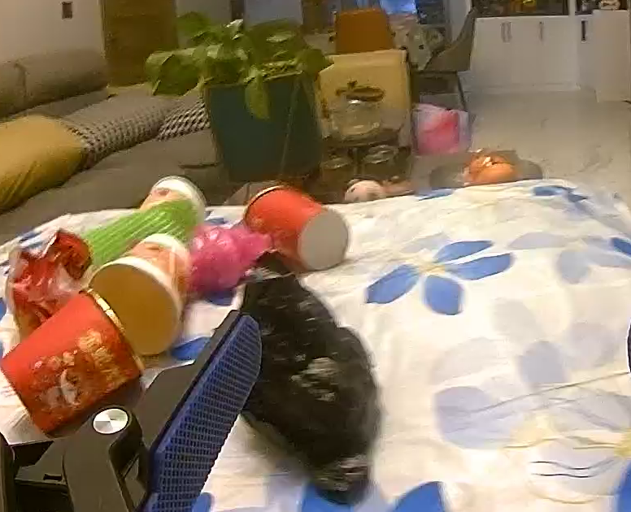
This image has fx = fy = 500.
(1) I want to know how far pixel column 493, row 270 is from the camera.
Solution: 32.8 centimeters
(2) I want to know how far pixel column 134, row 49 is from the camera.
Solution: 304.0 centimeters
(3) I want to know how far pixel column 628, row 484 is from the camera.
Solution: 16.4 centimeters
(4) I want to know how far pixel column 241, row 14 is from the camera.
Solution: 487.8 centimeters
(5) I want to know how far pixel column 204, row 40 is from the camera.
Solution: 66.9 centimeters
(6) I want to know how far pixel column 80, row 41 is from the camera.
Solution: 246.1 centimeters
